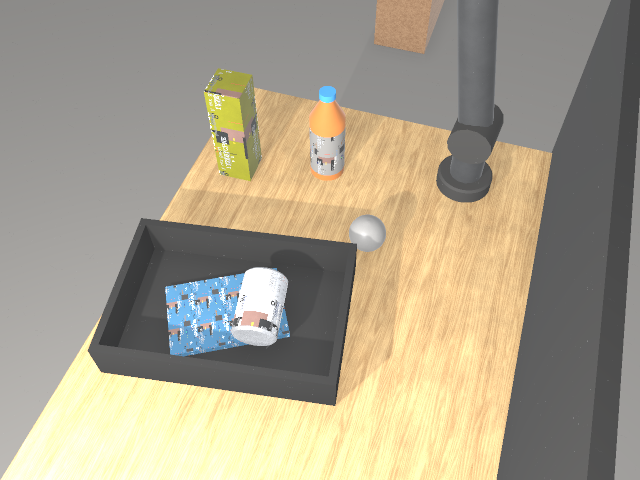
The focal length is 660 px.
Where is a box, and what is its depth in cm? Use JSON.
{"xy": [234, 123], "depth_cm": 118.0}
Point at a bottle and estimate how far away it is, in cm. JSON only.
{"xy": [327, 136], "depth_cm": 120.1}
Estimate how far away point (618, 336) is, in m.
0.581
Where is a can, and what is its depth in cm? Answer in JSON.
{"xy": [260, 306], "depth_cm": 102.7}
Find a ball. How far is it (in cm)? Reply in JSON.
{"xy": [367, 233], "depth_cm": 114.4}
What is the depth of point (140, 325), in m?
1.103
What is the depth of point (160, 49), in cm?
301.1
